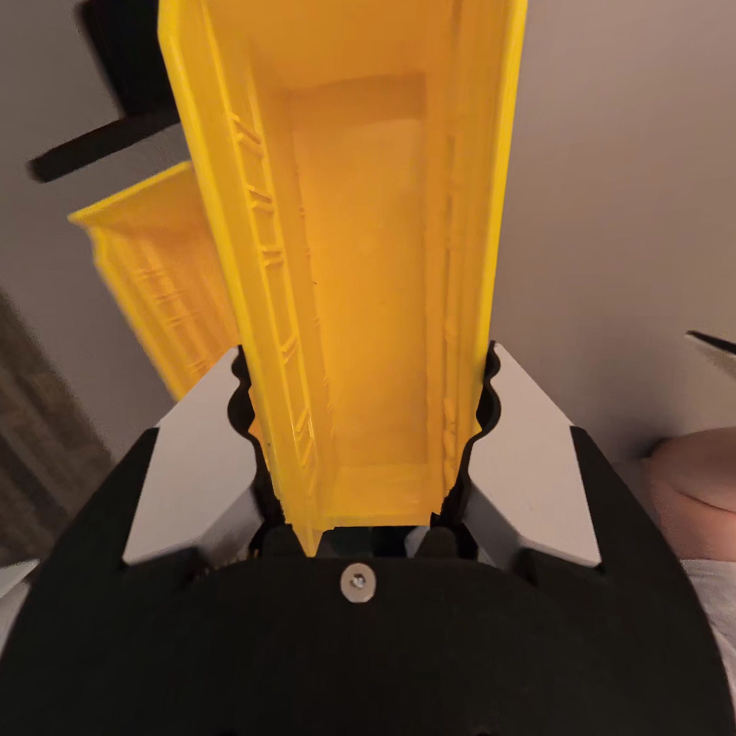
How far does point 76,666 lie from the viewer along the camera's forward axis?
45mm

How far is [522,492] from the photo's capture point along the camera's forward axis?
68 millimetres

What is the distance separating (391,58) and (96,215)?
0.778 feet

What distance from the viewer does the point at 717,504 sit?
360mm

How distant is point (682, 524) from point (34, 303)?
90.5 cm

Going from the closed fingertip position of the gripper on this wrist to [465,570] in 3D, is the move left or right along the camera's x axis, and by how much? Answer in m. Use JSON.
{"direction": "right", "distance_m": 0.017}

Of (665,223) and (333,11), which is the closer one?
(333,11)

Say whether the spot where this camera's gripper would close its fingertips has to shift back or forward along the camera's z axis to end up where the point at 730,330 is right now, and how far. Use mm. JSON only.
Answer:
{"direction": "forward", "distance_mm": 228}

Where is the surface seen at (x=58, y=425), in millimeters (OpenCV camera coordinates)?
(-1395, 259, 1393)

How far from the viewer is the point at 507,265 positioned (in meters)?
0.371

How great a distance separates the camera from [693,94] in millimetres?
306

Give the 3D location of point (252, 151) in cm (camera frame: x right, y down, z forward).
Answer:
(-5.0, -9.3, 13.3)

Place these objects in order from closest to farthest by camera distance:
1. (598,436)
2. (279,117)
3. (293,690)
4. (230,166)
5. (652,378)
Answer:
(293,690) < (230,166) < (279,117) < (652,378) < (598,436)

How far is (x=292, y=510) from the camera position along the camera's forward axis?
16.8cm

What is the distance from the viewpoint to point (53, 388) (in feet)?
4.356

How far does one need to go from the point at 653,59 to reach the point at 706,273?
0.231 meters

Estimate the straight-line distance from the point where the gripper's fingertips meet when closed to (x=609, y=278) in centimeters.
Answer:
37.3

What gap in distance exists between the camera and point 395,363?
23.1cm

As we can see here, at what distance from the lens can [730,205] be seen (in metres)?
0.336

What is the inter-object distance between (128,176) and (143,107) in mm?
74

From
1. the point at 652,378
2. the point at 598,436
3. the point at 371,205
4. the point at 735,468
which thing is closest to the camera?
the point at 371,205

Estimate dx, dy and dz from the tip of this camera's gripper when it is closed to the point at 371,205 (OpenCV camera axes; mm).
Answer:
(3, -85, 36)

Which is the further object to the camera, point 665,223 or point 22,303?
point 22,303

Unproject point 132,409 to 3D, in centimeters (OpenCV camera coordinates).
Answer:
(-36.1, 6.4, 47.3)

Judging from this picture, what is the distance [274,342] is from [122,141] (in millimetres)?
396

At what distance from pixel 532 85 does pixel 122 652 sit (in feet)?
1.531

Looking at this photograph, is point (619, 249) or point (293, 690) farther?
point (619, 249)
